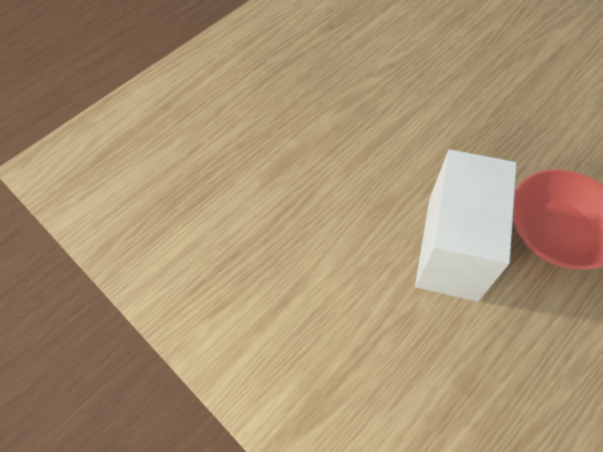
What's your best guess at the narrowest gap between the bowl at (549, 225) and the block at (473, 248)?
Around 0.016 m
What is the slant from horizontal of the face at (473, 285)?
Around 90°
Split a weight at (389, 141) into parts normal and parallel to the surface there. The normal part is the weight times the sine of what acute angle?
Around 90°
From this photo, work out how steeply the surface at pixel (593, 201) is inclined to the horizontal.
Around 51°
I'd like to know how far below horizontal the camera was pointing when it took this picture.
Around 61°
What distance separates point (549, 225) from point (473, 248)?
Around 0.171 m
